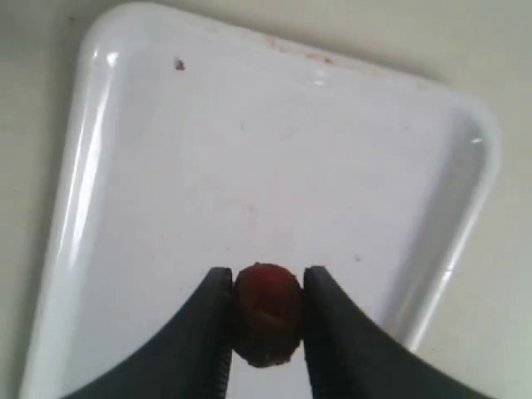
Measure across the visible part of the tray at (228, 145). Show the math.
Actual size ~ 20.7 cm
Edges: (57, 196), (454, 264)
Size in pixels = sqrt((454 - 57)**2 + (264 - 196)**2) = 403 px
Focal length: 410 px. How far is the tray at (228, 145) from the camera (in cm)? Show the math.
Depth = focal length * actual size / size in pixels = 410 * 20.7 / 403 = 21.1 cm
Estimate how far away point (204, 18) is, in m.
0.191
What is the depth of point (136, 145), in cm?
20.8
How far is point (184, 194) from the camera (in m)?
0.213
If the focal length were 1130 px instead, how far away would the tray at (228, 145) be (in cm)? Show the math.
Depth = focal length * actual size / size in pixels = 1130 * 20.7 / 403 = 58.0 cm
